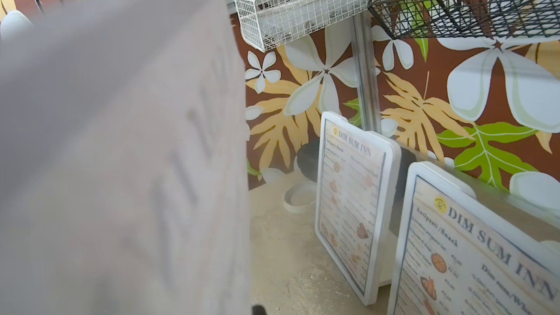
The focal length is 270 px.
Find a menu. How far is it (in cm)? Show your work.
Pixel: (352, 186)
Edge pixels: (349, 281), (359, 129)
Apparent span = √((359 − 349)² + (281 − 129)²) = 152 px
Physical span ≈ 21.4 cm
Distance from the camera = focal length × physical span ÷ apparent span = 270 × 21.4 ÷ 152 = 38.0 cm
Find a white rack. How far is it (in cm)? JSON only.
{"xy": [293, 6], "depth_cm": 48.9}
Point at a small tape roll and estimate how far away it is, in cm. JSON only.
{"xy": [304, 189], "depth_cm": 64.0}
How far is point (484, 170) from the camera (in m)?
0.508
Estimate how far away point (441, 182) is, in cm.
22.0
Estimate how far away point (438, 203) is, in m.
0.227
